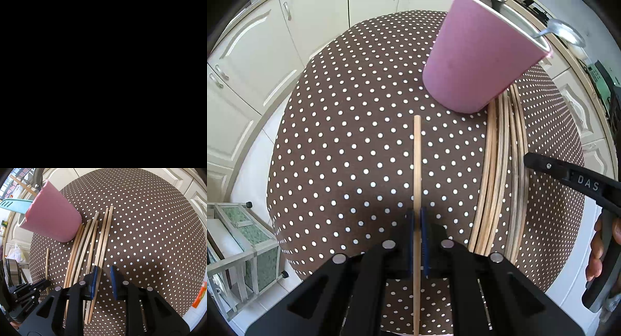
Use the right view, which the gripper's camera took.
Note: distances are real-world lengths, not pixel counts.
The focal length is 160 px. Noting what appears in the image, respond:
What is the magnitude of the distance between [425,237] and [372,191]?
0.188 feet

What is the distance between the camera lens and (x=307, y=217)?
0.108 meters

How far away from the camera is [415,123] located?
0.136 metres

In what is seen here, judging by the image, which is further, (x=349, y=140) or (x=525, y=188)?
(x=525, y=188)

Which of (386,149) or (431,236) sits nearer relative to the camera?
(431,236)

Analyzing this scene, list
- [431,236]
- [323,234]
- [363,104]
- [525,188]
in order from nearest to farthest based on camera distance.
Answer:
[431,236] → [323,234] → [363,104] → [525,188]

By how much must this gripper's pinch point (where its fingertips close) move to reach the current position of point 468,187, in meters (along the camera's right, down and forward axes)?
(0.049, -0.022, 0.010)

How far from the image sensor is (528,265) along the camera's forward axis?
0.149m

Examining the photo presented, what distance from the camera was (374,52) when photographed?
14.2 centimetres

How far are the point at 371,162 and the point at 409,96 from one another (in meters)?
0.073

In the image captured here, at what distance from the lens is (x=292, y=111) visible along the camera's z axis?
115 mm

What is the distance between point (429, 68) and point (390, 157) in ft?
0.318

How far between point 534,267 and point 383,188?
0.236 meters

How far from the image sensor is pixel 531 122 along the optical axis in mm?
179

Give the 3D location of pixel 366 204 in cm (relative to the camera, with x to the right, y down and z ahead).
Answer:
(-3.9, 2.4, 12.0)

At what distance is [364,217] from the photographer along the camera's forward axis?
0.119m

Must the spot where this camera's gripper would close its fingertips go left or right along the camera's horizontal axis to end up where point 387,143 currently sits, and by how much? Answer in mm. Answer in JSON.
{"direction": "left", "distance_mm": 23}

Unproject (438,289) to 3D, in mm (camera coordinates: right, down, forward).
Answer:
(23, 112, 123)

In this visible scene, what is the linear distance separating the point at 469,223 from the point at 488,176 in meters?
0.049

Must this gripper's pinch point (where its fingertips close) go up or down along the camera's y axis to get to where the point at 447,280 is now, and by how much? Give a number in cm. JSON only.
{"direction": "down", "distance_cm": 6.8}

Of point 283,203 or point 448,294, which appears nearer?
point 283,203

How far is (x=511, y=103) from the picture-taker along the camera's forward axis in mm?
172

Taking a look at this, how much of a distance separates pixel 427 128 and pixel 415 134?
0.044 ft

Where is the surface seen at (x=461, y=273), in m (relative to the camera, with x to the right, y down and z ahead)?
(0.020, 0.043, 0.057)

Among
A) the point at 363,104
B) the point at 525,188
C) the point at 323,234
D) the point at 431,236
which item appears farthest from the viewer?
the point at 525,188

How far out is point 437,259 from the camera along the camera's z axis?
71 mm

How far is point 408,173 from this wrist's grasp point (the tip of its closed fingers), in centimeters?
3.5
